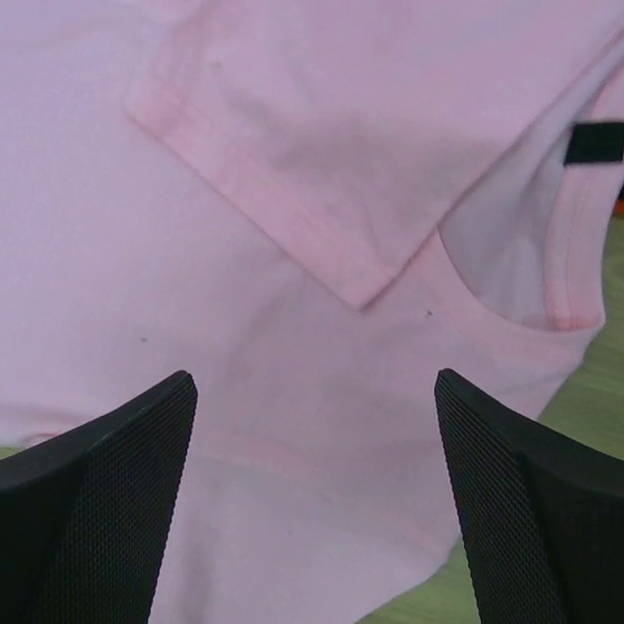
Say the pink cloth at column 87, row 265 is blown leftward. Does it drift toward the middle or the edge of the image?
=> The edge
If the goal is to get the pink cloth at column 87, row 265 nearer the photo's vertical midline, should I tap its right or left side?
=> Left
